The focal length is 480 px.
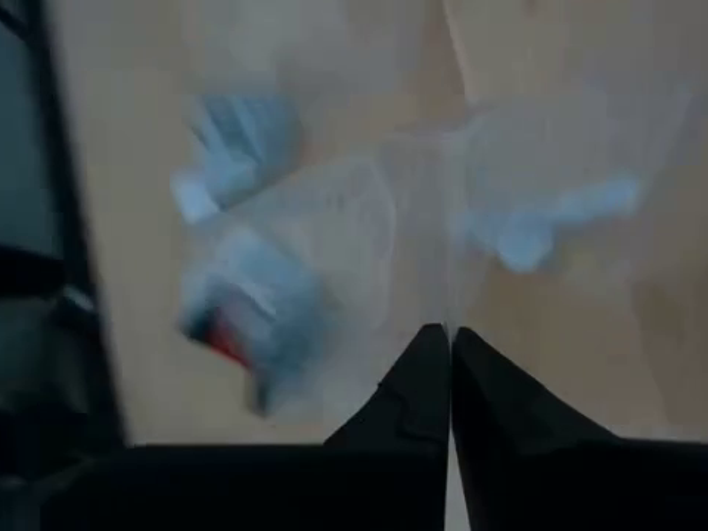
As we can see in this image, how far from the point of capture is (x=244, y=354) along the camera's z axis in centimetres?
21.6

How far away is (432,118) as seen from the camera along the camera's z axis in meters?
0.206

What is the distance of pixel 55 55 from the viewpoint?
0.274 meters

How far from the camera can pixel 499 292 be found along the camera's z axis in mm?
194

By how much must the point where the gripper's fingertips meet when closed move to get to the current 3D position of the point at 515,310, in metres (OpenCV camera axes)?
(0.046, -0.001, 0.084)

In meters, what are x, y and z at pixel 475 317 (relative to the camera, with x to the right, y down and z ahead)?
(0.051, 0.022, 0.196)

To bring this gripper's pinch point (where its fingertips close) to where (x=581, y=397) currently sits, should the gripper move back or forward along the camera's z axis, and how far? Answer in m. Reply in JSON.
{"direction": "forward", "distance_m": 0.074}

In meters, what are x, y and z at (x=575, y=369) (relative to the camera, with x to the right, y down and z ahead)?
(0.088, 0.041, 0.183)

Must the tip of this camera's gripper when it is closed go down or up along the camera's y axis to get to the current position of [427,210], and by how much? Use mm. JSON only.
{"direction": "up", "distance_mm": 43}

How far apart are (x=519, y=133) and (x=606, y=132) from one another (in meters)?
0.034

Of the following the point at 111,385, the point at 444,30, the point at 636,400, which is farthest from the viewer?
the point at 111,385

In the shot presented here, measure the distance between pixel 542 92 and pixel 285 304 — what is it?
141 mm

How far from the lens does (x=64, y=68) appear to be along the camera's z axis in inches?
10.70

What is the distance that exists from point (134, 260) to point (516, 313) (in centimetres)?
18.7

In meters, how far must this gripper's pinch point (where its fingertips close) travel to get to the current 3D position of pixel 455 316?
0.094

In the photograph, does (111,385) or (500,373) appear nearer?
(500,373)

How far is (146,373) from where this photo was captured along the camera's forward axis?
24.5 cm

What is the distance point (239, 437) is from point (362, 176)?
0.133m

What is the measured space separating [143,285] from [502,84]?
0.194 meters

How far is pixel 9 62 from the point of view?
0.283m

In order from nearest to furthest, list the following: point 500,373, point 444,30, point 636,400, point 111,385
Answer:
1. point 500,373
2. point 636,400
3. point 444,30
4. point 111,385

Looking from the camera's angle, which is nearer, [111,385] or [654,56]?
[654,56]

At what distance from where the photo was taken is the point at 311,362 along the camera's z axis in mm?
218

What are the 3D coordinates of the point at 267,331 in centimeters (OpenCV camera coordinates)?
(-3.6, 2.8, 21.1)

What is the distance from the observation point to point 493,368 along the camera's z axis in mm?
81

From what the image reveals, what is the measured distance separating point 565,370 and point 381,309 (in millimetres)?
80
